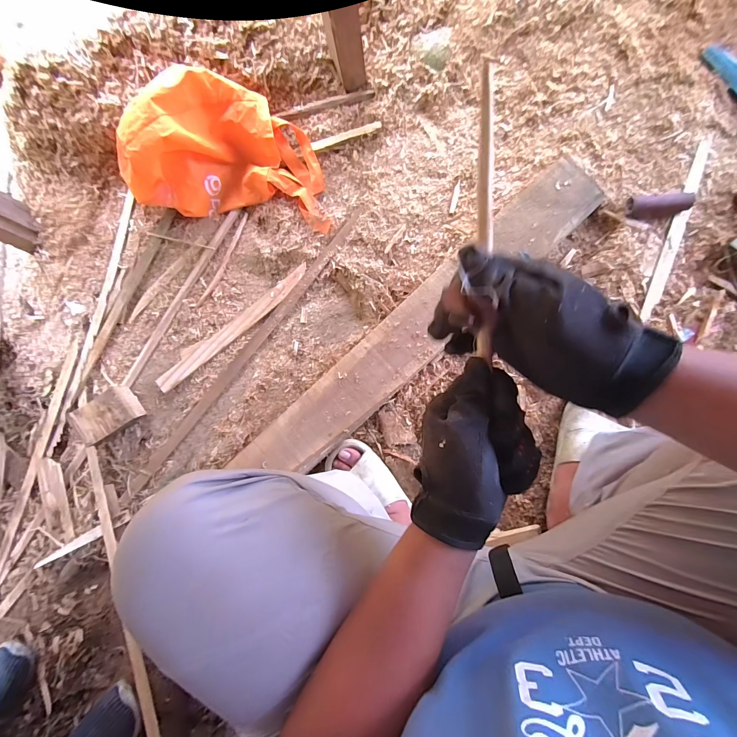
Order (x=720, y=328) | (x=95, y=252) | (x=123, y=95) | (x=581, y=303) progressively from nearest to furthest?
1. (x=581, y=303)
2. (x=720, y=328)
3. (x=123, y=95)
4. (x=95, y=252)

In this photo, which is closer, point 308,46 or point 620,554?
point 620,554

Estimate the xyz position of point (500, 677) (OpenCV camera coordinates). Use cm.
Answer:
(8.6, 20.1, 21.7)

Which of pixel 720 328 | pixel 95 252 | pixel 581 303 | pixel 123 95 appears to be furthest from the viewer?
pixel 95 252

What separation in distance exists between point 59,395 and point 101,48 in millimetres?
730

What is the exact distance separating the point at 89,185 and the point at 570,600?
1115 mm

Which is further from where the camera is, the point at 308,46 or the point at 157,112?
the point at 308,46

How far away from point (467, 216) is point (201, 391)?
697mm

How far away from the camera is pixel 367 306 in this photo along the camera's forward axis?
72.8 centimetres

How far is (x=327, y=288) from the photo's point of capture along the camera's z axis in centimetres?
75.5

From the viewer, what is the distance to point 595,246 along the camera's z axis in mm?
652

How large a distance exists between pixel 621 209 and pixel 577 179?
0.109 metres

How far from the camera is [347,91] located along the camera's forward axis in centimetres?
73.4

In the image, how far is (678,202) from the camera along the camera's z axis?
1.931 ft

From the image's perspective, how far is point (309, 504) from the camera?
1.109ft

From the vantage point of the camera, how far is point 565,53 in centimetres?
68.6

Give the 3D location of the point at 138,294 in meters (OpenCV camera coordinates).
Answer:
(-0.536, -0.172, 0.776)

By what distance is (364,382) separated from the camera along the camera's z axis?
0.648 meters

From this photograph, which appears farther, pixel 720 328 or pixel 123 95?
pixel 123 95

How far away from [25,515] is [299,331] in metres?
0.769

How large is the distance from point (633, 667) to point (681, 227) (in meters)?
0.748

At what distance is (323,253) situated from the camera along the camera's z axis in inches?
29.42

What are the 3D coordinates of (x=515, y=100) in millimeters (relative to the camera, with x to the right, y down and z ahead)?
(312, -571, 709)
